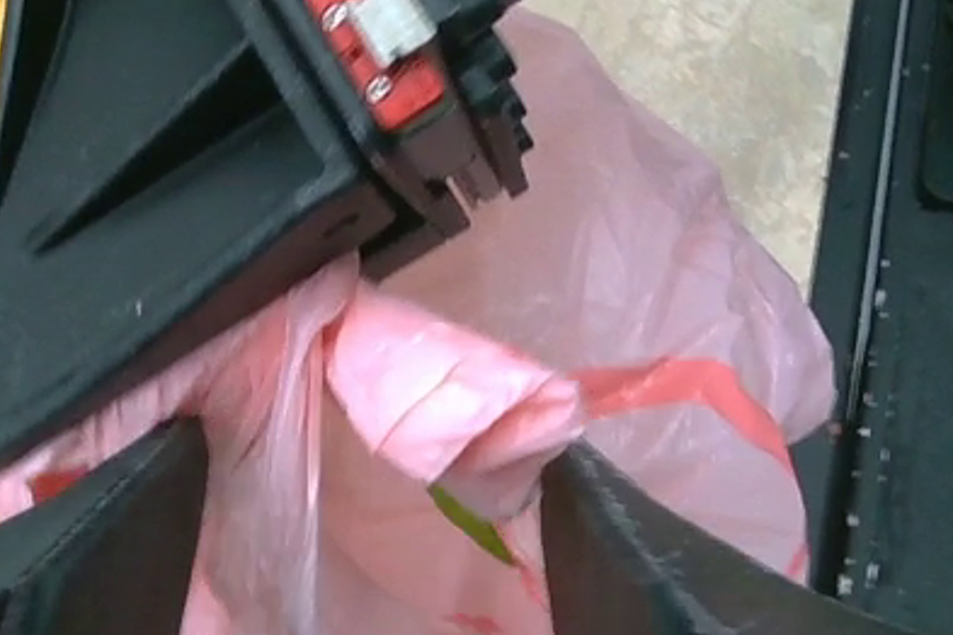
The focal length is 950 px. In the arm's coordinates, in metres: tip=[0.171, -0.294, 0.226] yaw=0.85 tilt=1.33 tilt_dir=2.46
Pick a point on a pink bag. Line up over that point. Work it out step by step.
Pink bag: pixel (428, 393)
Where the gripper would land: (368, 446)
Offset right in the image: about 0.013 m
Offset up in the image: about -0.003 m
Image right, in the arm's axes = (cos(yaw), sin(yaw)) = (cos(0.85), sin(0.85)) = (0.660, 0.751)
Image up, in the arm's axes = (-sin(yaw), cos(yaw)) = (-0.751, 0.660)
Move = offset right * image right + offset up * image up = 0.013 * (0.660, 0.751) + (-0.003) * (-0.751, 0.660) = (0.011, 0.008) m
Goal = tip + move = (0.171, -0.294) + (0.011, 0.008) = (0.182, -0.286) m
Length of the move = sqrt(0.011^2 + 0.008^2) = 0.014 m
Lined up to begin with (within 0.02 m)? 0.014 < 0.02, so yes
